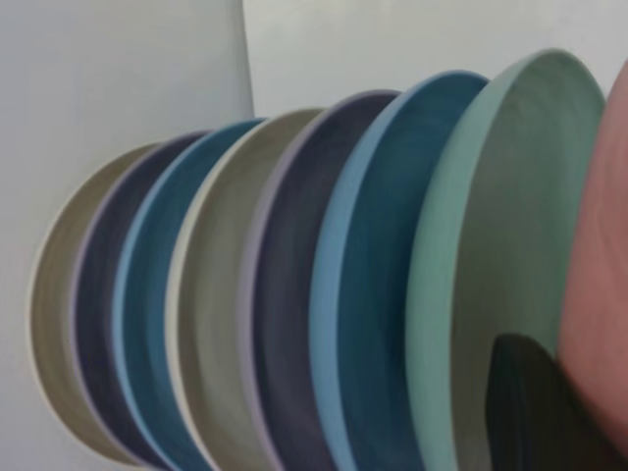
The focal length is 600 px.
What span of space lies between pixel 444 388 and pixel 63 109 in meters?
0.275

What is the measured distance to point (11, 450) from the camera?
31.5 cm

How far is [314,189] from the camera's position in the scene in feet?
0.778

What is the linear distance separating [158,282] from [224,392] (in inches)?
2.21

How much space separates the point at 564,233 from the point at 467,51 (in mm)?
151

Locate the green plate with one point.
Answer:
(491, 266)

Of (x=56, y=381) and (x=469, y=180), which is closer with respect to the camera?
(x=469, y=180)

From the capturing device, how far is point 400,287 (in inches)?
8.61

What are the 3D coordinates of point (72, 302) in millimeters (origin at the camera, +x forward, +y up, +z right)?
(275, -27, -113)

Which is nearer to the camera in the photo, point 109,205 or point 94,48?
point 109,205

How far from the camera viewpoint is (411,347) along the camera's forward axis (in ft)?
0.610

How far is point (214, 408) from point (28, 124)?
0.196 m

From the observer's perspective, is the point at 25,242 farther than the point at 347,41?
No

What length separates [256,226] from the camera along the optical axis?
0.221 m

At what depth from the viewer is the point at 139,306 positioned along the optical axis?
0.838ft

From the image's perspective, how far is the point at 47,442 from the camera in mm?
329

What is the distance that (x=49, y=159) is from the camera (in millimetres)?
336

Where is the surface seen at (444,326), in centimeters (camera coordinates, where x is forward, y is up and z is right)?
(17.4, -2.4, 3.6)
